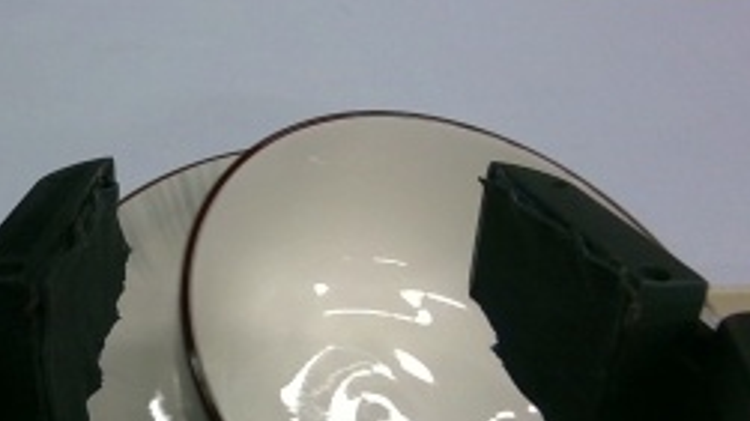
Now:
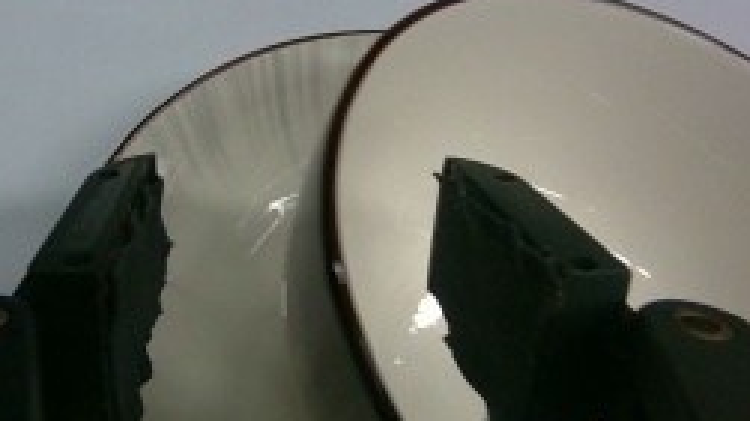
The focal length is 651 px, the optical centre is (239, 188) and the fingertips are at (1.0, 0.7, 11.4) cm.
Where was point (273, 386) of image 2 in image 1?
out of view
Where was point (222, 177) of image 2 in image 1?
[145, 277]
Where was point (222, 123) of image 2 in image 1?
[141, 234]
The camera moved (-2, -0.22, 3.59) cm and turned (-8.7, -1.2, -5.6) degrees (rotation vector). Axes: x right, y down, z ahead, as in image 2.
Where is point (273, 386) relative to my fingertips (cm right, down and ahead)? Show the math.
In image 1: out of view, so can't triangulate
Depth ≈ 14.0 cm
Right of the camera = (x - centre x) * depth / focal length = (273 - 239) * 14.0 / 651 = 0.7 cm
Down from the camera = (y - centre y) * depth / focal length = (386 - 188) * 14.0 / 651 = 4.3 cm
Offset = (right, down, depth) - fingertips = (0.7, 4.3, 14.0) - (1.0, 0.7, 11.4) = (-0.3, 3.6, 2.6) cm
Is that point where the fingertips would close? no
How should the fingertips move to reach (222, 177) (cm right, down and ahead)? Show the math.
In image 1: (145, 277)
Lens distortion: small
With the camera's turn undone = (145, 277) rotated by (8.7, 1.2, 5.6) degrees = (156, 169)
Disparity in x = 156 - 222 = -66 px
Pixels from centre = 156 - 239 = -83 px
Depth = (focal length * move right - pixels from centre * move ahead) / disparity = (651 * (-2) - (-83) * 3.59) / (-66) = (-1302 - (-297.97)) / (-66) = -1004.03 / (-66) = 15.2 cm
Right of the camera = (x - centre x) * depth / focal length = (222 - 239) * 15.2 / 651 = -0.4 cm
Down from the camera = (y - centre y) * depth / focal length = (177 - 188) * 15.2 / 651 = -0.3 cm
Offset = (right, down, depth) - fingertips = (-0.4, -0.3, 15.2) - (1.0, 0.7, 11.4) = (-1.4, -1.0, 3.8) cm
Is that point where the fingertips would close? no
